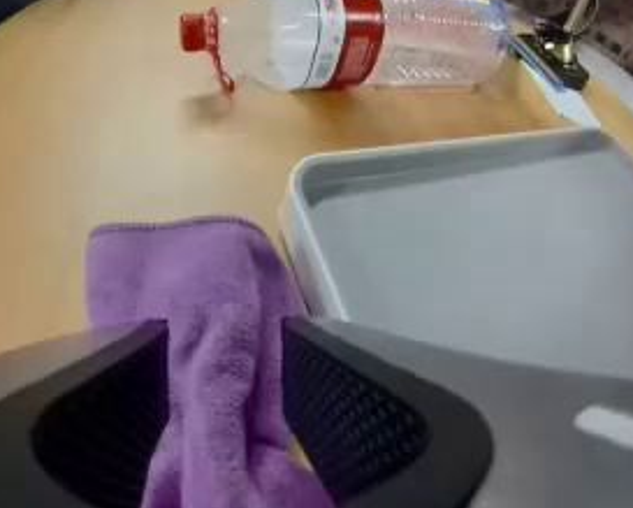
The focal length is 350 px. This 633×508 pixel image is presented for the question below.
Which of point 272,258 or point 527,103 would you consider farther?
point 527,103

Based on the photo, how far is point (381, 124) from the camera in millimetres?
290

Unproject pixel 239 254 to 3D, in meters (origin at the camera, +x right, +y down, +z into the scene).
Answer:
(-0.034, 0.001, 0.159)

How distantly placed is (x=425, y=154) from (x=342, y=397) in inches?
7.45

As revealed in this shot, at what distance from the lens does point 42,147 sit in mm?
186

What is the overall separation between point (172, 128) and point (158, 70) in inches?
3.41

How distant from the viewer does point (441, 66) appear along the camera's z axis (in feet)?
1.068

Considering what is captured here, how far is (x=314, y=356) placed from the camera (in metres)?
0.092

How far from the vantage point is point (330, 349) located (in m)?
0.086

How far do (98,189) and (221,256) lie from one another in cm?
10.1

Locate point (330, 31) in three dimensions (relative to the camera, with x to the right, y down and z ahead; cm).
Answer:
(1.8, -16.0, 22.7)

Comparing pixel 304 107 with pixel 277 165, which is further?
pixel 304 107

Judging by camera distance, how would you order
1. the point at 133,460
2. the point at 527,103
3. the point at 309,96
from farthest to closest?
1. the point at 527,103
2. the point at 309,96
3. the point at 133,460

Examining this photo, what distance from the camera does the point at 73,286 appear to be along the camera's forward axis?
0.153m

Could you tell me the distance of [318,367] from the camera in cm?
9.1

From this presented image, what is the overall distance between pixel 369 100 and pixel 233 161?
6.06 inches

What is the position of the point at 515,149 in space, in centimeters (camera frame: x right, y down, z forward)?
(16.7, -7.5, 27.6)

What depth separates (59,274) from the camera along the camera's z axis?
0.153m

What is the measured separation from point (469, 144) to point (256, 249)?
17.8 centimetres

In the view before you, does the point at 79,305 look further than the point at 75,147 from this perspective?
No

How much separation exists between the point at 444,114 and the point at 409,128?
57 mm

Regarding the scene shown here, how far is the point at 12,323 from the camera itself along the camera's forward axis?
0.133 metres

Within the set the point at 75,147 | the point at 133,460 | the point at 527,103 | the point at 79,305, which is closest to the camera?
the point at 133,460
